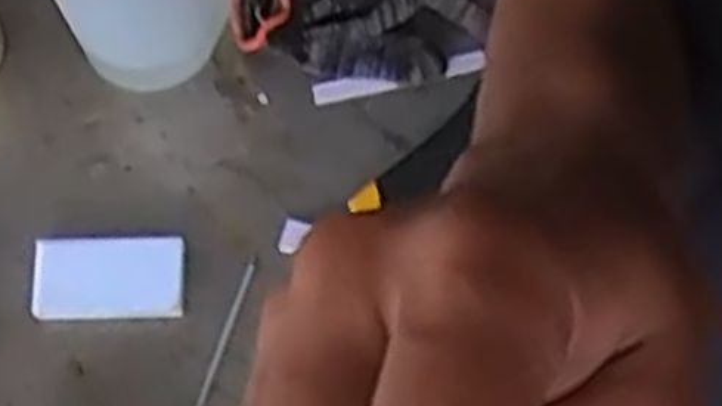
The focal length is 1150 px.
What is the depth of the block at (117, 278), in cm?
65.2
